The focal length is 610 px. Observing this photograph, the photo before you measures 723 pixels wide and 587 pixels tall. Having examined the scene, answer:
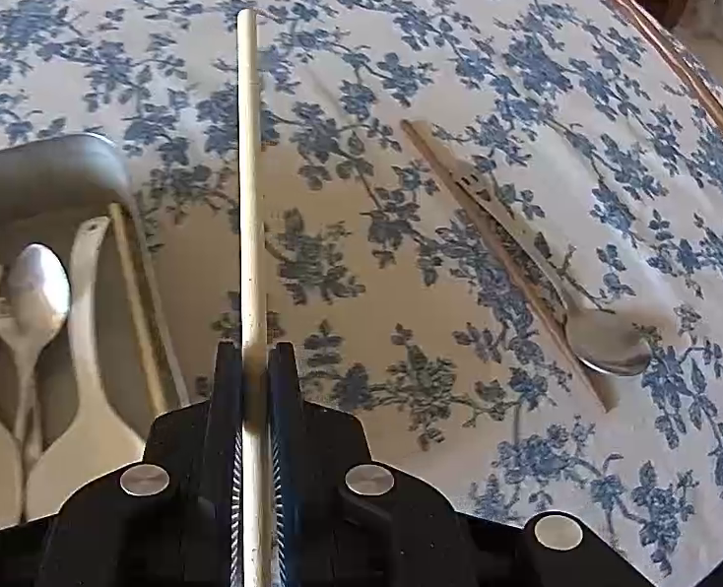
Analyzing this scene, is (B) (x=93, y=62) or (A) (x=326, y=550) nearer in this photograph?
(A) (x=326, y=550)

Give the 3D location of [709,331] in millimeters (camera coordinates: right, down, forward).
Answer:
(208, 29, 317)

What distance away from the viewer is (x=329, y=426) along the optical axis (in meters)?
0.098

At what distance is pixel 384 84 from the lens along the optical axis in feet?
1.266

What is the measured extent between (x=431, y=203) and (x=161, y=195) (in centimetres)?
15.1

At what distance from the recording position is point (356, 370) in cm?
27.8

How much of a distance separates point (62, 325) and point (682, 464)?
30.9 cm

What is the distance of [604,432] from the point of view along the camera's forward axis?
0.277m

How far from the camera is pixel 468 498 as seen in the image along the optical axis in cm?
25.3

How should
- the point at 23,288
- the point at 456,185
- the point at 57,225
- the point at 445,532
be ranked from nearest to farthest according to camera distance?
the point at 445,532 < the point at 23,288 < the point at 57,225 < the point at 456,185

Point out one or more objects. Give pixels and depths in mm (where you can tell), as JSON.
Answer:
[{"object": "pale chopstick", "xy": [248, 172]}, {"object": "metal spoon", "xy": [38, 295], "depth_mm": 236}]

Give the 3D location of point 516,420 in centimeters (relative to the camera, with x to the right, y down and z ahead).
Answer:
(7.4, 6.0, 27.6)

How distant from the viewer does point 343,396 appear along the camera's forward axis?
271 millimetres

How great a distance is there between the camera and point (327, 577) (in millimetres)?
72

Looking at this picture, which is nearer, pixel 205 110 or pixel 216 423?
pixel 216 423

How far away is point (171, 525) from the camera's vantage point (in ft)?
0.257

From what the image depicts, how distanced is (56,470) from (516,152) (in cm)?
31.3

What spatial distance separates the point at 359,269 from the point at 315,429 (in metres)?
0.214
